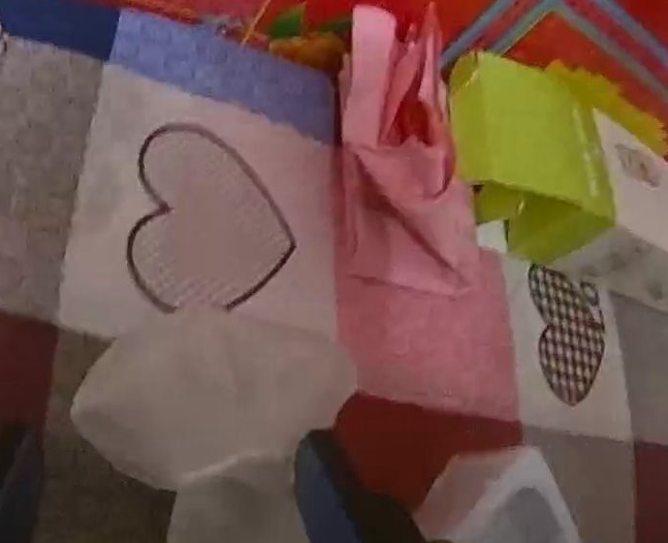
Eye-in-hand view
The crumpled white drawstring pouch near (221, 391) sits 12.7 cm from the camera.
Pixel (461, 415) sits 17.8 cm from the camera.
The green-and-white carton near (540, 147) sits 19.0 cm from the camera.
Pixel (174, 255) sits 14.7 cm from the camera.
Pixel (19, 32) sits 14.2 cm from the camera.
